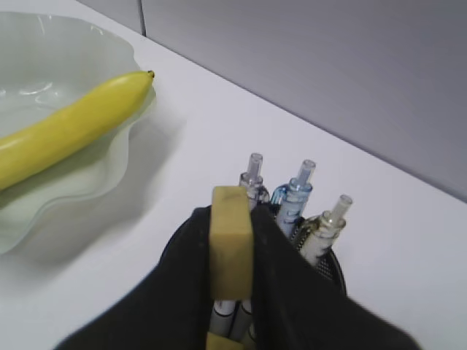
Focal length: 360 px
will need to grip the yellow eraser, how wide is it
No need to be exact. About 0.01 meters
how long is the yellow eraser
No need to be exact. About 0.04 meters
Depth of the yellow eraser from the viewer? No need to be exact. About 0.10 meters
